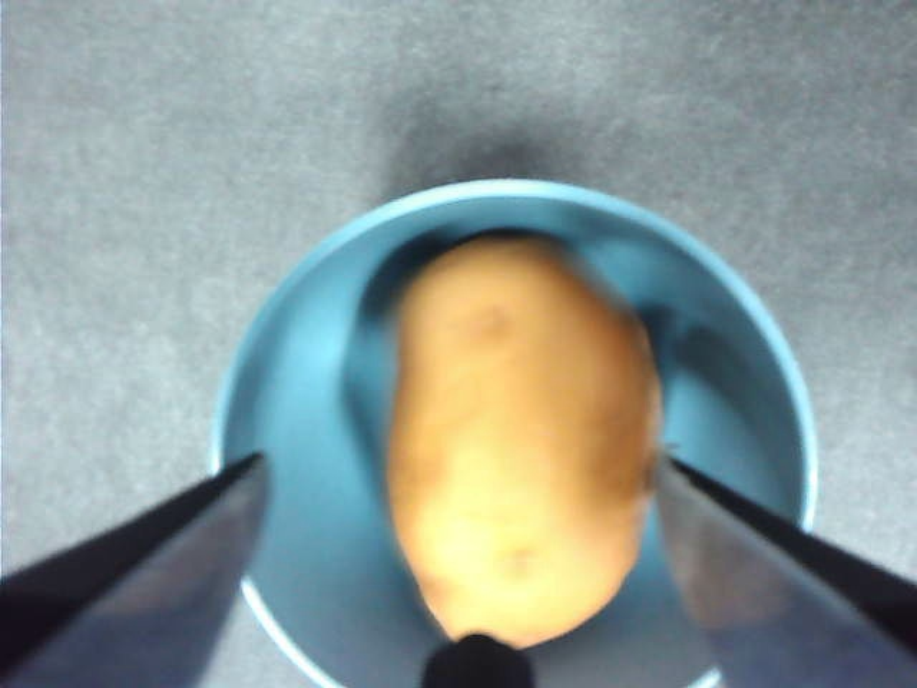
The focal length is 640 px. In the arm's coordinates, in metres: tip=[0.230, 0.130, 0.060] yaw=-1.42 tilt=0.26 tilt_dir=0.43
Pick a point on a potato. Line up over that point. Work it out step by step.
Potato: pixel (519, 452)
Going straight down, the gripper lands at: (469, 466)
Offset right in the picture ≈ 0.010 m
Offset up in the picture ≈ 0.007 m
Picture right, in the arm's axes = (cos(yaw), sin(yaw)) = (cos(-1.42), sin(-1.42)) = (0.150, -0.989)
Picture up, in the arm's axes = (-sin(yaw), cos(yaw)) = (0.989, 0.150)
Move = offset right · picture right + offset up · picture up = 0.010 · (0.150, -0.989) + 0.007 · (0.989, 0.150) = (0.008, -0.009) m
New position = tip + move = (0.230, 0.130) + (0.008, -0.009) = (0.238, 0.121) m
Length of the move = √(0.008² + (-0.009)²) = 0.012 m
Already lined up (within 0.02 m)? 0.012 < 0.02, so yes
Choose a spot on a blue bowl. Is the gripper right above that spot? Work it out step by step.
Blue bowl: pixel (308, 416)
Going straight down, the gripper lands at: (469, 466)
Offset right in the picture ≈ -0.041 m
Offset up in the picture ≈ 0.004 m
Picture right, in the arm's axes = (cos(yaw), sin(yaw)) = (cos(-1.42), sin(-1.42)) = (0.150, -0.989)
Picture up, in the arm's axes = (-sin(yaw), cos(yaw)) = (0.989, 0.150)
Move = offset right · picture right + offset up · picture up = -0.041 · (0.150, -0.989) + 0.004 · (0.989, 0.150) = (-0.002, 0.041) m
New position = tip + move = (0.230, 0.130) + (-0.002, 0.041) = (0.228, 0.171) m
Length of the move = √((-0.002)² + 0.041²) = 0.041 m
Lined up (within 0.02 m)? 0.041 ≥ 0.02, so no
